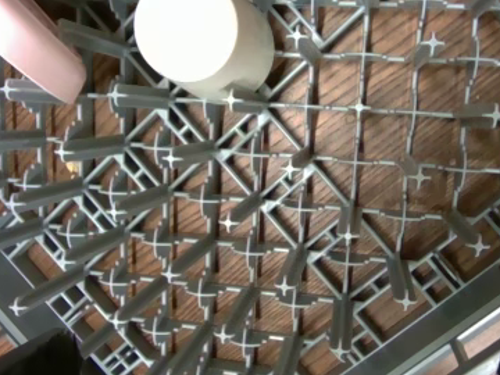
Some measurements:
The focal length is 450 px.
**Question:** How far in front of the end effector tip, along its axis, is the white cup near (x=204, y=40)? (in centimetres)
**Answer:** 18 cm forward.

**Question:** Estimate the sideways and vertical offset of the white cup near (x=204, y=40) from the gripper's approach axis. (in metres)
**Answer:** The sideways and vertical offset from the gripper's axis to the white cup near (x=204, y=40) is 0.05 m to the left and 0.04 m up.

